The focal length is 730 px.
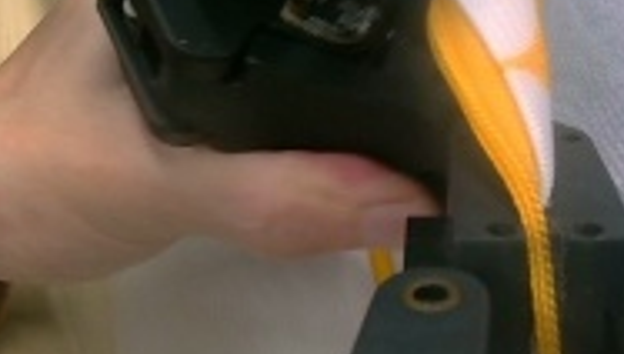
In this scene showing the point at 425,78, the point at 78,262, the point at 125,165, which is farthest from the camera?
the point at 78,262

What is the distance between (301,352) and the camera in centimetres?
21.8

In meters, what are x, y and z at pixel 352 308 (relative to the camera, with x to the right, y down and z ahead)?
(0.013, 0.039, 0.221)

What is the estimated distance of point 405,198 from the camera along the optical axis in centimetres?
13.4

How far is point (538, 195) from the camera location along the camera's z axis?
0.086 meters

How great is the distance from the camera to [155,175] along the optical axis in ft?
0.475

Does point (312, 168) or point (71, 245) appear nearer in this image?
point (312, 168)

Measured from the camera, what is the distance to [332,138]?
13.2 centimetres

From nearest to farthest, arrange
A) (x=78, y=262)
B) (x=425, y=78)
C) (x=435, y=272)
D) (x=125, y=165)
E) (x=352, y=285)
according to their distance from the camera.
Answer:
(x=435, y=272)
(x=425, y=78)
(x=125, y=165)
(x=78, y=262)
(x=352, y=285)

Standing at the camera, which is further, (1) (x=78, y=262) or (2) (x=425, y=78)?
(1) (x=78, y=262)

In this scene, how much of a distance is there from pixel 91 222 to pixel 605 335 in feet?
0.367

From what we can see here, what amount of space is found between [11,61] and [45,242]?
0.040 m

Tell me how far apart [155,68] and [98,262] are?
0.054 metres

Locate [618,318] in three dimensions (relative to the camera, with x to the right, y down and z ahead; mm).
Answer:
(31, 14, 70)

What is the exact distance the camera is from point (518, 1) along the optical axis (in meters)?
0.106

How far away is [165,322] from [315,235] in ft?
0.387

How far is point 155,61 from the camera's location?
0.444 ft

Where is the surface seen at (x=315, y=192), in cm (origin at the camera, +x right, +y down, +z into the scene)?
(0.1, 0.3, 13.2)

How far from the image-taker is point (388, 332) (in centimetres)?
6.7

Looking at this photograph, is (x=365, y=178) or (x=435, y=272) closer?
(x=435, y=272)

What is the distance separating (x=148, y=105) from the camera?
0.136 metres

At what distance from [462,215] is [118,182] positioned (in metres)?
0.085
